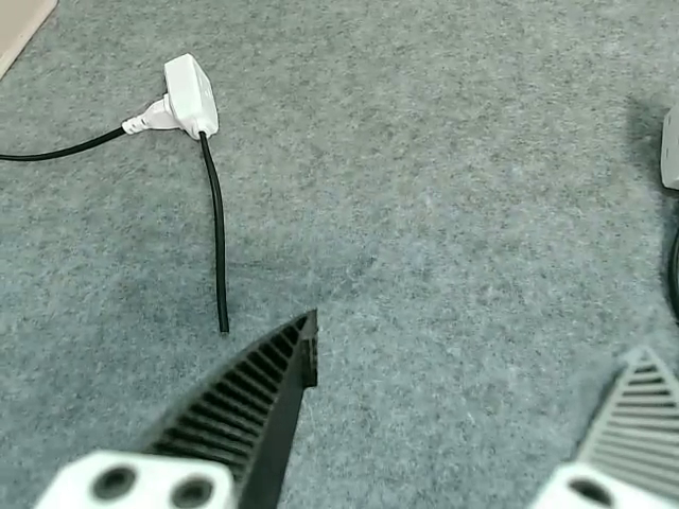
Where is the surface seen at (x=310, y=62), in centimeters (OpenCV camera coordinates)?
(-1.9, -13.2, 32.7)

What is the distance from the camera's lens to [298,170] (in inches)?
11.53

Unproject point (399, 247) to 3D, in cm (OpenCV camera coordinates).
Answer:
(3.4, -0.4, 26.4)

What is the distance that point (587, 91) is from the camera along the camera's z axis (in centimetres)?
29.0

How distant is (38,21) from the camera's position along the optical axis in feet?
1.22

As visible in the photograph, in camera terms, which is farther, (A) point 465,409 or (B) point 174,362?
(B) point 174,362

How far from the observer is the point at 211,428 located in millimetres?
88

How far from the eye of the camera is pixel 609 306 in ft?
0.78

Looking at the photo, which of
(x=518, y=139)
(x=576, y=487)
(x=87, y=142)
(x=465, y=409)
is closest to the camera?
(x=576, y=487)

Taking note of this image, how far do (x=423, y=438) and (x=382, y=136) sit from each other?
175 millimetres

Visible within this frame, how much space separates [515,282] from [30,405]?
262 mm

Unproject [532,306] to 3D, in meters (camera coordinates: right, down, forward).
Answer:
(0.097, 0.026, 0.242)

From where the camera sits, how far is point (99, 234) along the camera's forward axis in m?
0.29

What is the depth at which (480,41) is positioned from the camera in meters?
0.32

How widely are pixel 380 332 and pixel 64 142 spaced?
0.817ft

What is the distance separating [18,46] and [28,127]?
8.0cm

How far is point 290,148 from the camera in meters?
0.30

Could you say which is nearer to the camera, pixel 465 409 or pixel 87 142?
pixel 465 409

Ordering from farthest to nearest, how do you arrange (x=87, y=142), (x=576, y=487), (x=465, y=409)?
(x=87, y=142), (x=465, y=409), (x=576, y=487)

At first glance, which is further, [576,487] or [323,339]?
[323,339]

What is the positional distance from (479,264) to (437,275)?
0.02 m

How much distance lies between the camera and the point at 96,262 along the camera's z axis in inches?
11.17

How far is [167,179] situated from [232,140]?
1.89 inches
